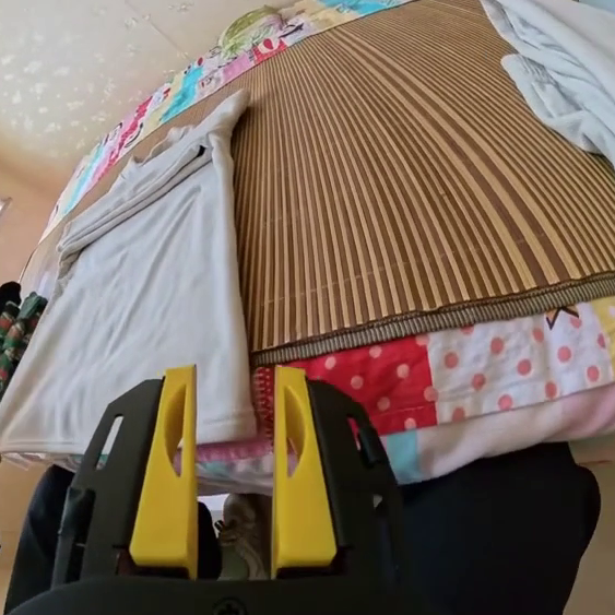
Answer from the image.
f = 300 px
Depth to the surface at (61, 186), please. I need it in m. It's roughly 1.55 meters from the lens.
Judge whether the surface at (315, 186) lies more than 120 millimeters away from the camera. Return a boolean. True
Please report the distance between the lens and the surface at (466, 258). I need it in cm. Approximately 19 centimeters.
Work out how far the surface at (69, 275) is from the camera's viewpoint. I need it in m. It's roughly 0.46 meters from the lens.
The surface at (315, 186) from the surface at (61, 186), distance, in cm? My estimate is 214 centimeters.
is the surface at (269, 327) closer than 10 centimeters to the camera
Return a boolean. False
